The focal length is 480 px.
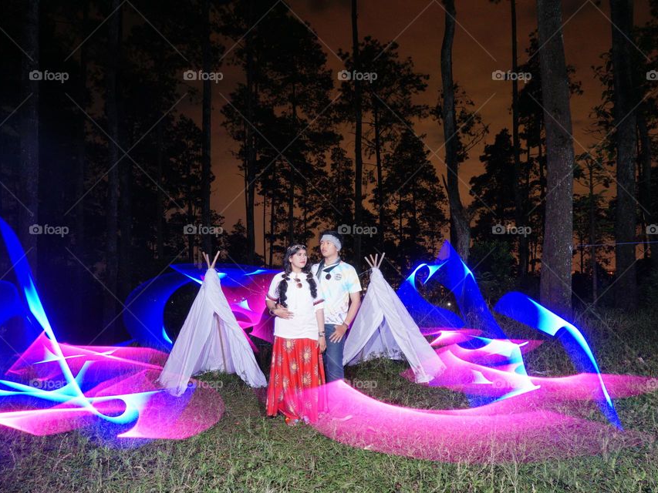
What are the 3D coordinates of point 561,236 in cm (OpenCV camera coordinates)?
(456, -19, 919)

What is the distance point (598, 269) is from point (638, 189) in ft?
42.7

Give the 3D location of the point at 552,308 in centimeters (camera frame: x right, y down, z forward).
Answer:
(448, 124, 941)

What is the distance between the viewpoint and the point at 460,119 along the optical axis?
1903 centimetres

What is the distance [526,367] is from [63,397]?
637cm

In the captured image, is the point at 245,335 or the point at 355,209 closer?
the point at 245,335

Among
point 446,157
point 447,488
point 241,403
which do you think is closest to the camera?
point 447,488

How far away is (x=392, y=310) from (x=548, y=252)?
4111 mm

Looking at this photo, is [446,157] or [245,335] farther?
[446,157]

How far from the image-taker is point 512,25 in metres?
22.1

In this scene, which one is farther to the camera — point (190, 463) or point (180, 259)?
point (180, 259)

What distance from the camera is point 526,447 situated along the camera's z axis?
15.0 ft

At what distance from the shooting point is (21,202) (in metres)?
9.50

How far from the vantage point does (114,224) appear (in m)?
13.4

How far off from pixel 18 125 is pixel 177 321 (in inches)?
508

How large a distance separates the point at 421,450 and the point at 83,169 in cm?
1886

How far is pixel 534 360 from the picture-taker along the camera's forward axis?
775 cm

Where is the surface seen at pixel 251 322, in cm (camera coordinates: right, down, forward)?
(-148, 146, 919)

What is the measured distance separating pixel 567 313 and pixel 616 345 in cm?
99

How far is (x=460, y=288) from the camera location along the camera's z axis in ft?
32.6

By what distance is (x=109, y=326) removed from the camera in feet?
42.9

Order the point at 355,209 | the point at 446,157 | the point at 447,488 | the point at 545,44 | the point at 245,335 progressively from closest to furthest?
the point at 447,488 < the point at 245,335 < the point at 545,44 < the point at 446,157 < the point at 355,209

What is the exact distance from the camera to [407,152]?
28.9m
